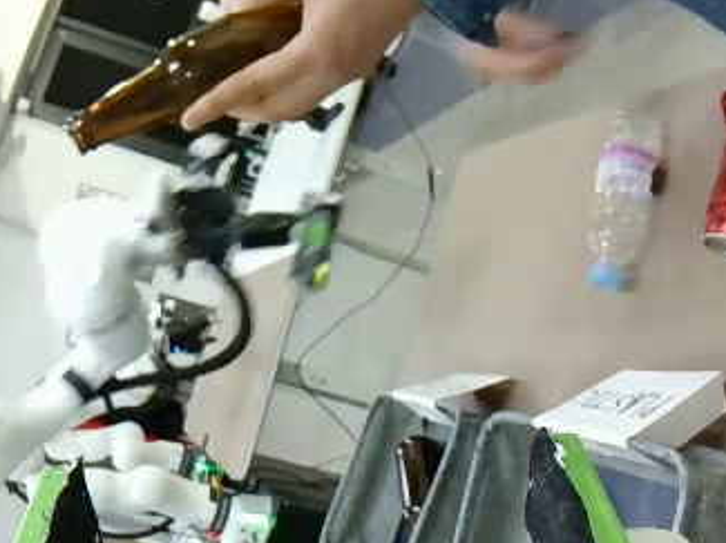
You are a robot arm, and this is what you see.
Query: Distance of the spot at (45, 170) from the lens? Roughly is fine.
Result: The camera is 5.14 meters from the spot at (45, 170).
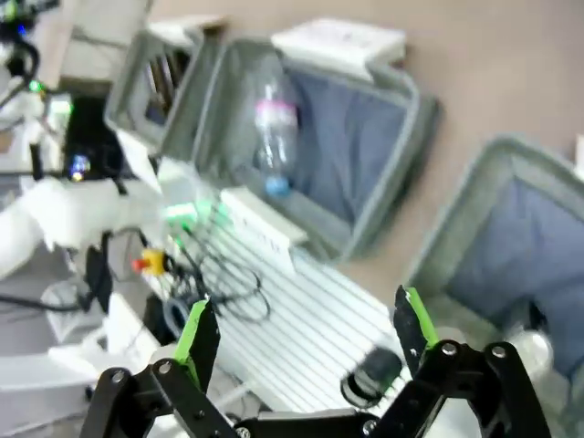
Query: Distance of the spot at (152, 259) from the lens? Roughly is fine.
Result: The camera is 0.88 meters from the spot at (152, 259).
